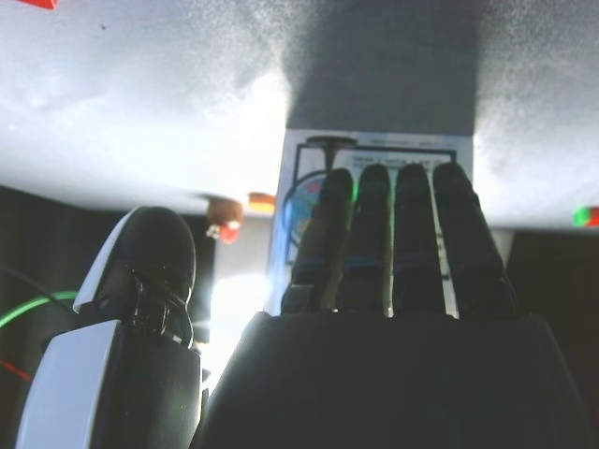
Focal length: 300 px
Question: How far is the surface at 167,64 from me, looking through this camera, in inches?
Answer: Around 6.5 in.

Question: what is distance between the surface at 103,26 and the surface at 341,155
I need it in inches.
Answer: roughly 6.1 in

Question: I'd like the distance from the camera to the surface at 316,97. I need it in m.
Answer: Roughly 0.186 m.

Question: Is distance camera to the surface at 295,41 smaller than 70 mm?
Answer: no

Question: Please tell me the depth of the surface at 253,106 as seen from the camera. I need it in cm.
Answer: Maybe 20.3 cm.

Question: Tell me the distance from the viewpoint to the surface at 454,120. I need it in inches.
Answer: Its depth is about 7.7 in.

